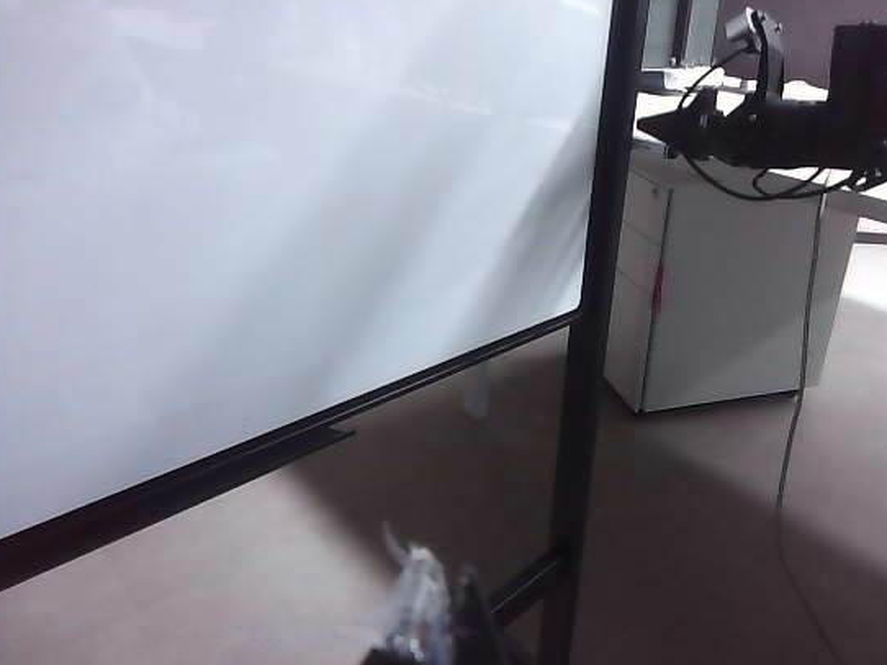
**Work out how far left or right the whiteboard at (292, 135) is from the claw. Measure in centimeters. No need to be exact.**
left 14 centimeters

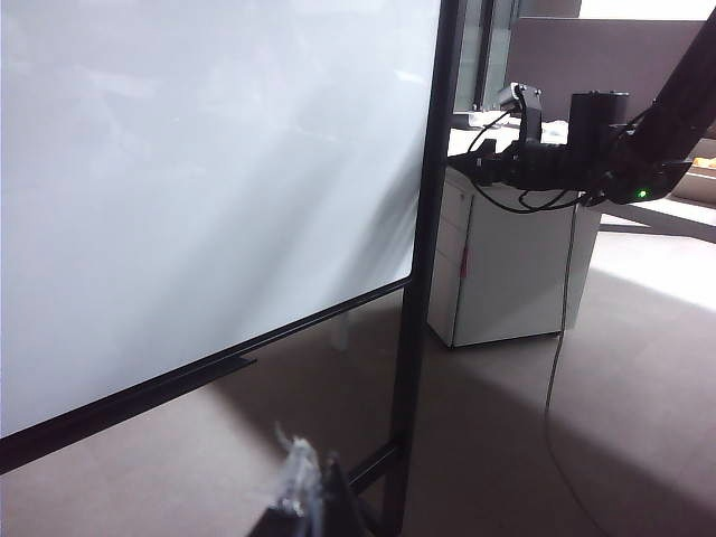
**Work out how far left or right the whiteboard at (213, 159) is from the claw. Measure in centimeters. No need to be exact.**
left 14 centimeters

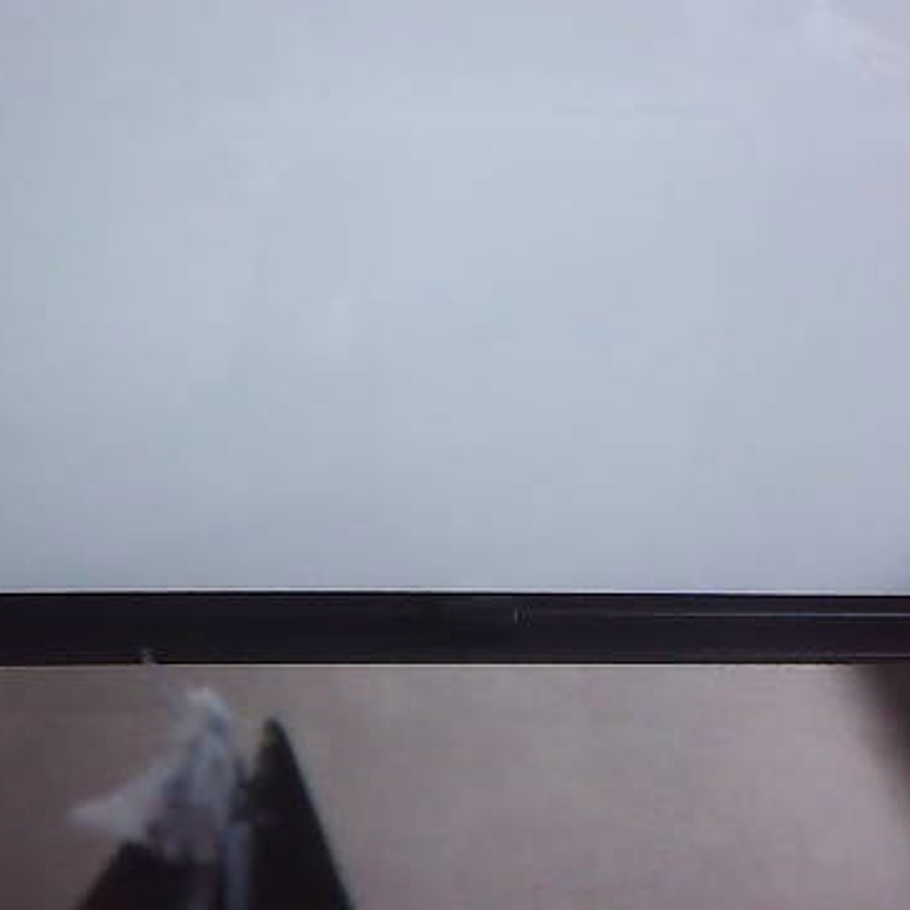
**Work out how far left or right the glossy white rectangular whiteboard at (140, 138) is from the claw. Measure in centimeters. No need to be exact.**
left 7 centimeters

